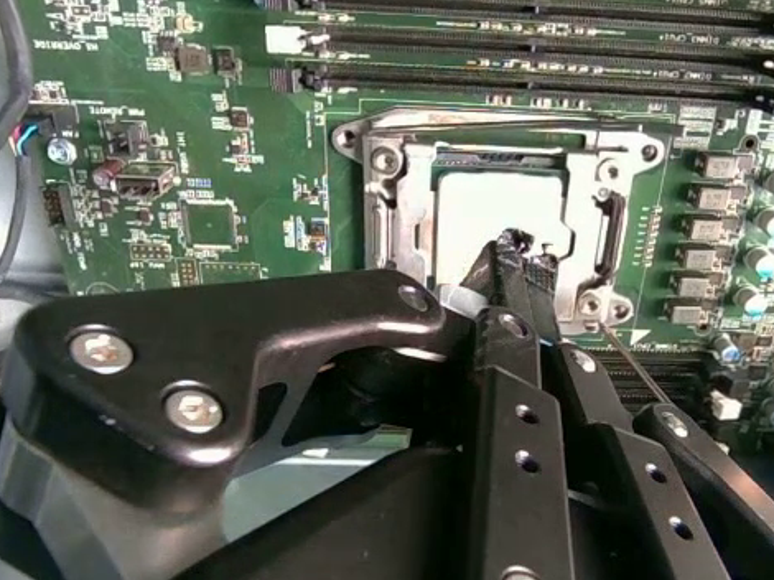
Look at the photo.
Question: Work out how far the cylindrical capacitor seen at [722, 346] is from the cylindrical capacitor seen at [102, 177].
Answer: 21.0 cm

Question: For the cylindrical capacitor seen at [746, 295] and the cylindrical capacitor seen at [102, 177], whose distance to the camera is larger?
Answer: The cylindrical capacitor seen at [746, 295]

